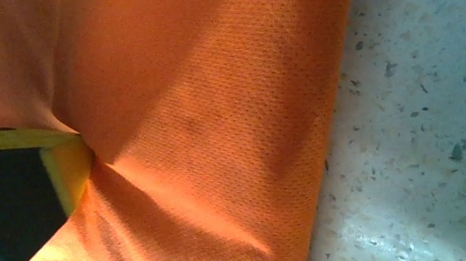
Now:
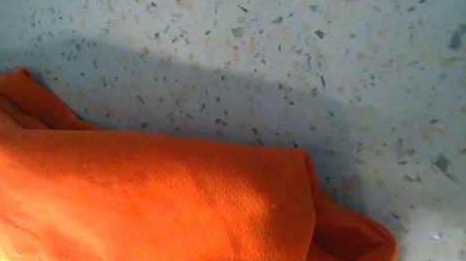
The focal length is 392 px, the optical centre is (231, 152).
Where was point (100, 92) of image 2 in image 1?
hidden
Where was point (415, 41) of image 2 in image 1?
[417, 146]
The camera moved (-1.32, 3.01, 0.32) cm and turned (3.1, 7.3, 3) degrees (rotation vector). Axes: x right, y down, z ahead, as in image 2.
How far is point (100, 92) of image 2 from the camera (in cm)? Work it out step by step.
Same point in image 1: hidden, so can't triangulate
Depth by eye ≈ 17.0 cm
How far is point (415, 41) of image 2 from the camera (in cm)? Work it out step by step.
Same point in image 1: (417, 146)
Lens distortion: small
Without the rotation = (417, 146) rotated by (-3.1, -7.3, -3) degrees = (359, 159)
Shift in y = 159 - 41 = 118 px
Pixels from centre = 159 - 152 = 7 px
Depth = (focal length × move down - pixels from centre × move ahead) / shift = (392 × 3.01 - 7 × 0.32) / 118 = (1179.92 - 2.24) / 118 = 1177.68 / 118 = 10.0 cm
